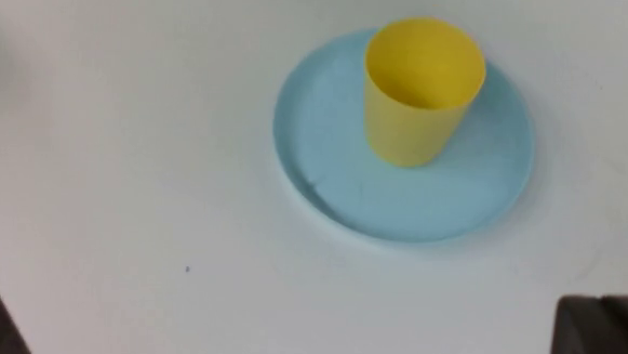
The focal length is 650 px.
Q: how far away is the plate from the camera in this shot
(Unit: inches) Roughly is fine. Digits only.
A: 17
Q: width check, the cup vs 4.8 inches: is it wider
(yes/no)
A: no
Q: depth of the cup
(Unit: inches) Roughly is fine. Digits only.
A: 17
